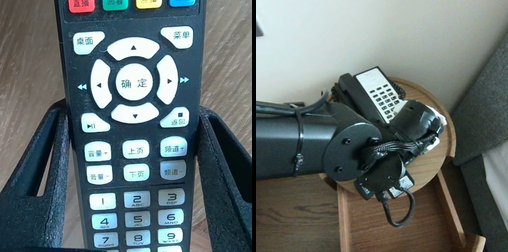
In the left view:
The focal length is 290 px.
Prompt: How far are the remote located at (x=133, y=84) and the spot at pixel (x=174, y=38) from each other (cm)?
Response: 2.0 centimeters

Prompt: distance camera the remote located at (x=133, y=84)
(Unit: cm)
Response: 9.8 centimeters

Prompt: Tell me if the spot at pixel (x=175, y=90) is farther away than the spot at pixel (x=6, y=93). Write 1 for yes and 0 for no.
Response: 0

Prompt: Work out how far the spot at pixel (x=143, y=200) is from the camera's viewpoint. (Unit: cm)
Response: 11.6 centimeters

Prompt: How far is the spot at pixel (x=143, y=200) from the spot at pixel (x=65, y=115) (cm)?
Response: 4.5 centimeters

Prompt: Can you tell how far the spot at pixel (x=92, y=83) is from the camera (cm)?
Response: 9.7 centimeters

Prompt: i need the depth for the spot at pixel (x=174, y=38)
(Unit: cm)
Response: 9.4 centimeters

